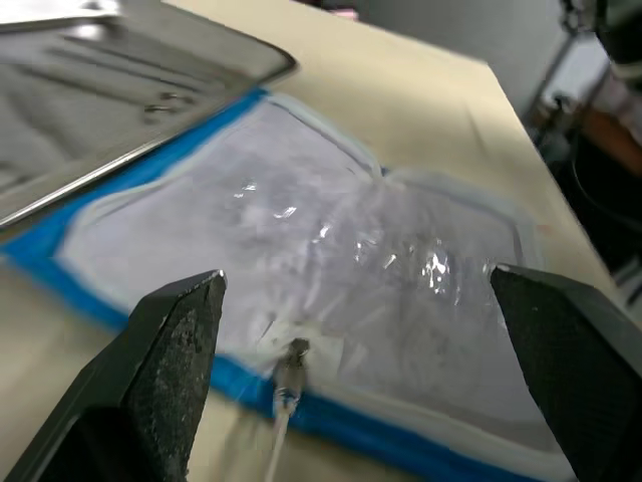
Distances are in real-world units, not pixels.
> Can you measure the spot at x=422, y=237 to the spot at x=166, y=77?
23.0 centimetres
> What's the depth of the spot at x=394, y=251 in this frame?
18.6 centimetres
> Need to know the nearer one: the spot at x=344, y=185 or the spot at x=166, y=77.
the spot at x=344, y=185
